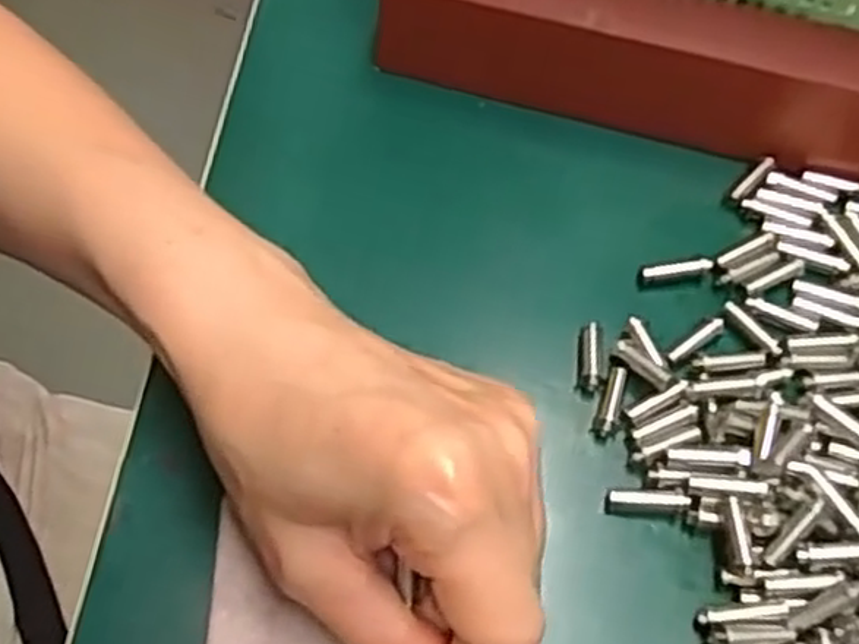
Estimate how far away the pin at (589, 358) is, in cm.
28.3
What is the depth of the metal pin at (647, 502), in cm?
26.3
